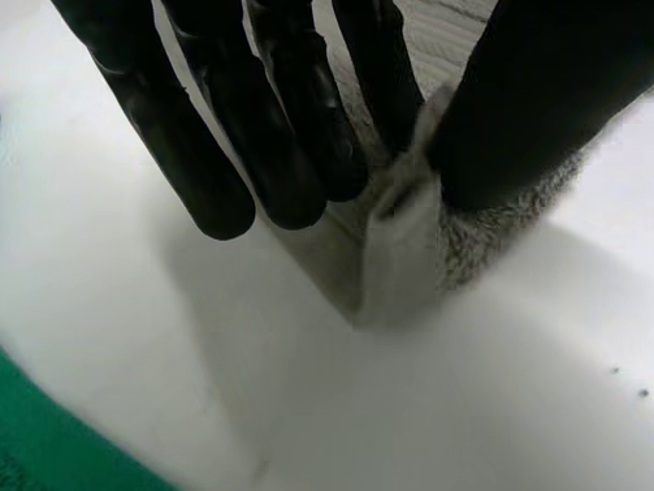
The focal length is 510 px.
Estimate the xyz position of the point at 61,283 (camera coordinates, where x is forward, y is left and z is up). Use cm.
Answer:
(17.3, 8.8, -1.2)

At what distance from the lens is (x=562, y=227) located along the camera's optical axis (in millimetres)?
115

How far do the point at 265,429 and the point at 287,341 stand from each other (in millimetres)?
21

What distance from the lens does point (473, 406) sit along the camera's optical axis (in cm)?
9.9

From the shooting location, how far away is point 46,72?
0.304 metres

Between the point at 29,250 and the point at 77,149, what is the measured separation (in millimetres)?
58

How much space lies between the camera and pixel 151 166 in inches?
7.80

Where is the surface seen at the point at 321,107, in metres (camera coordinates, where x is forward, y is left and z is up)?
(0.130, 0.001, 0.035)

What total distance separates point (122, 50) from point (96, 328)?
8.3 centimetres

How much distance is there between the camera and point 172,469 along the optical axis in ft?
0.378

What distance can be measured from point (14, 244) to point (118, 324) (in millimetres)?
79

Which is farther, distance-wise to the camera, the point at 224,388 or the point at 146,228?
the point at 146,228

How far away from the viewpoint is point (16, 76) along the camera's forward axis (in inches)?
12.57

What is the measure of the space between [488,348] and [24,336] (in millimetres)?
140

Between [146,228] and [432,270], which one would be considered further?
[146,228]

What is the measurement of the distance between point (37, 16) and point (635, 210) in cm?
44.0

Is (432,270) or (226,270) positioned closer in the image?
(432,270)

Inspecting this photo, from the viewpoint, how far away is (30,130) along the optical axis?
0.260 meters

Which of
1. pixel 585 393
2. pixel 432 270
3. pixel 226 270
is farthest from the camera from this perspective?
pixel 226 270

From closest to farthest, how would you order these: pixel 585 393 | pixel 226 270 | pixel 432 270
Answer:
1. pixel 585 393
2. pixel 432 270
3. pixel 226 270

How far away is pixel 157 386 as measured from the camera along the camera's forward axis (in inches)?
5.18

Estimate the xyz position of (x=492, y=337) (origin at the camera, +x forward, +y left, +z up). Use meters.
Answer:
(0.106, -0.035, -0.019)

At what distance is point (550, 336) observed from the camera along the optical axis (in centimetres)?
10.1
